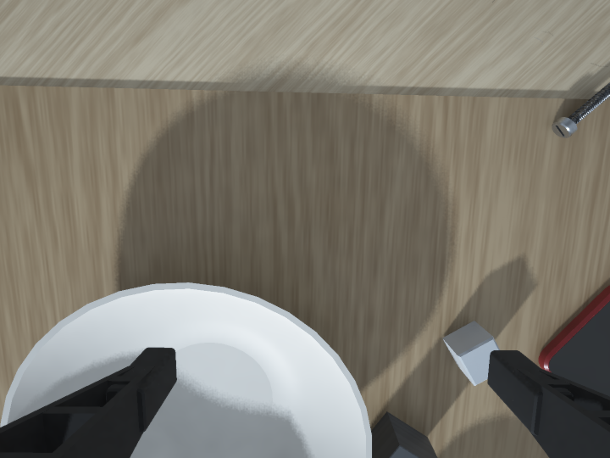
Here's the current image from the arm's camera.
Estimate the camera's range to the bowl at (221, 371). (in inches) Answer: 8.4 inches
Compute the depth of the bolt at (568, 123) in camera coordinates. (in inches) Answer: 7.4 inches
How far into the scene is the cube at (472, 350), counting from the camera (inches)? Answer: 7.7 inches
What depth would a depth sensor at the camera report for point (319, 409) (inches)? Answer: 8.1 inches
